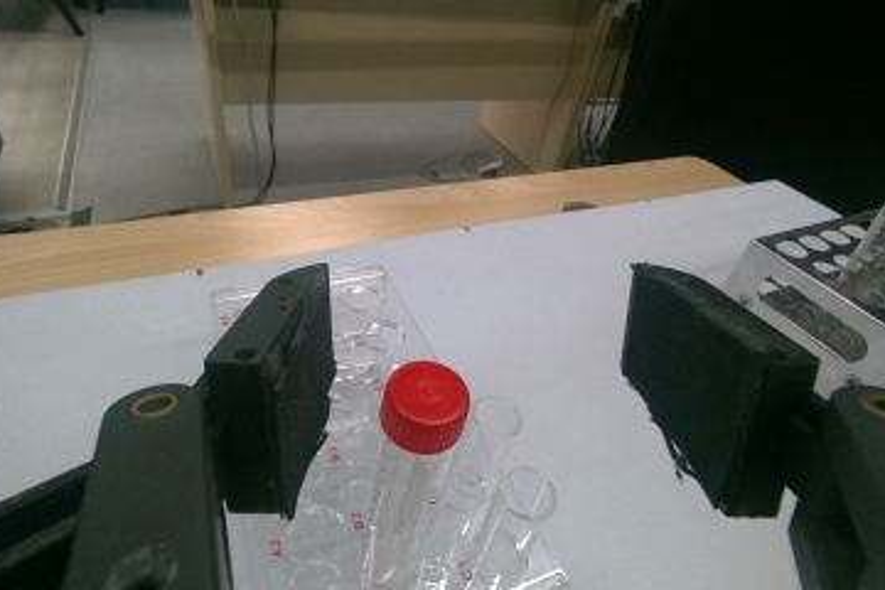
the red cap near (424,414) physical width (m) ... 0.020
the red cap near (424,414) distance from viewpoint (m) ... 0.123
